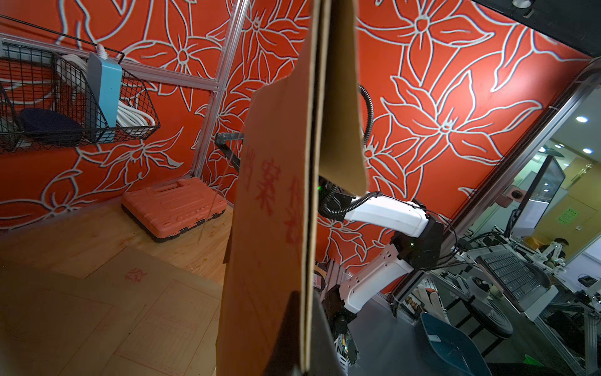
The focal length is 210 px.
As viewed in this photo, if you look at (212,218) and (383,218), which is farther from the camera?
(212,218)

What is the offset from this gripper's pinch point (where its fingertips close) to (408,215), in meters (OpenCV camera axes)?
(0.207, 0.012, 0.325)

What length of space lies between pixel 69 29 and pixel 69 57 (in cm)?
6.9

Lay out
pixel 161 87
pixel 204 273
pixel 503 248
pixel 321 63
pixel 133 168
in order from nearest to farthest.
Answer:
pixel 321 63 → pixel 204 273 → pixel 161 87 → pixel 133 168 → pixel 503 248

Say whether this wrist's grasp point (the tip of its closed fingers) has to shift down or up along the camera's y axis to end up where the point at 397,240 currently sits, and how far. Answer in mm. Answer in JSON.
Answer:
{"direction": "down", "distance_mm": 75}

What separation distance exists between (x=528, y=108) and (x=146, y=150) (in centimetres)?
119.1

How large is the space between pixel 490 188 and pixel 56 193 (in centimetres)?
122.5

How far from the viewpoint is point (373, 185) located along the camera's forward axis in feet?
2.578

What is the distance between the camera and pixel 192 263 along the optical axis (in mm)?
611

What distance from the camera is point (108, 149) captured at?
60.8 cm

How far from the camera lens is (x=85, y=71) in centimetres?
41.1

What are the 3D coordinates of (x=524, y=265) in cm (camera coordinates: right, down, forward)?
(78.7, 28.1, 75.0)

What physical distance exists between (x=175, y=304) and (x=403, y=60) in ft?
2.950

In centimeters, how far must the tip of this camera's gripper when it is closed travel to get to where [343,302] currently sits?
50.2

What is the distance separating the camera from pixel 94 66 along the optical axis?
384mm

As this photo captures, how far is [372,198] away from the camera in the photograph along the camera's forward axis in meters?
0.416

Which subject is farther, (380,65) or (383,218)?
(380,65)

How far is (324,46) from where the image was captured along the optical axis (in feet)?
0.214

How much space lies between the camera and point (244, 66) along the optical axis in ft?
2.684

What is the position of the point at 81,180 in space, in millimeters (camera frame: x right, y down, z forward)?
(-617, -2, 582)

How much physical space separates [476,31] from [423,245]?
593mm

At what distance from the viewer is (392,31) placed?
650 mm

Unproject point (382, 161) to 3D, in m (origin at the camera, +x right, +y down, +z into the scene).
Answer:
(0.279, -0.069, 0.756)

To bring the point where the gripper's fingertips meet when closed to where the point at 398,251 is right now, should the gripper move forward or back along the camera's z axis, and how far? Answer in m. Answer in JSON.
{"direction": "forward", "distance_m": 0.378}

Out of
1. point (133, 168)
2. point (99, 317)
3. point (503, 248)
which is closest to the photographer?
point (99, 317)

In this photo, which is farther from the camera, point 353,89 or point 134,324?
point 134,324

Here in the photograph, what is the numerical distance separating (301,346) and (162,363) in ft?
1.752
